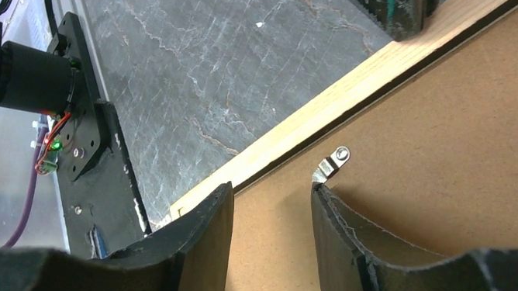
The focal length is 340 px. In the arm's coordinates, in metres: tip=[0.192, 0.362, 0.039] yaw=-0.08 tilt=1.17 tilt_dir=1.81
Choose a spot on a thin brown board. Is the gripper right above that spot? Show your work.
Thin brown board: pixel (474, 170)
Spot straight below the gripper: (295, 192)
Gap right in the image ~ 0.078 m
Gap up in the image ~ 0.005 m
Image right, in the arm's axes = (cos(yaw), sin(yaw)) = (cos(-0.08), sin(-0.08)) = (0.997, -0.080)
Image up, in the arm's axes = (-sin(yaw), cos(yaw)) = (0.080, 0.997)
Move = gap right * image right + gap up * image up = 0.078 * (0.997, -0.080) + 0.005 * (0.080, 0.997) = (0.078, -0.001) m
Goal = tip + move = (0.192, 0.362) + (0.078, -0.001) = (0.270, 0.361) m
Length of the move = sqrt(0.078**2 + (-0.001)**2) = 0.078 m
Lined up (within 0.02 m)? 0.078 >= 0.02, so no
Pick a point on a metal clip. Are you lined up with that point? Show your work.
Metal clip: pixel (335, 161)
Spot straight below the gripper: (295, 192)
Gap right in the image ~ 0.023 m
Gap up in the image ~ 0.014 m
Image right, in the arm's axes = (cos(yaw), sin(yaw)) = (cos(-0.08), sin(-0.08)) = (0.997, -0.080)
Image up, in the arm's axes = (-sin(yaw), cos(yaw)) = (0.080, 0.997)
Move = gap right * image right + gap up * image up = 0.023 * (0.997, -0.080) + 0.014 * (0.080, 0.997) = (0.024, 0.012) m
Goal = tip + move = (0.192, 0.362) + (0.024, 0.012) = (0.216, 0.374) m
Length of the move = sqrt(0.024**2 + 0.012**2) = 0.027 m
Lined up (within 0.02 m)? 0.027 >= 0.02, so no
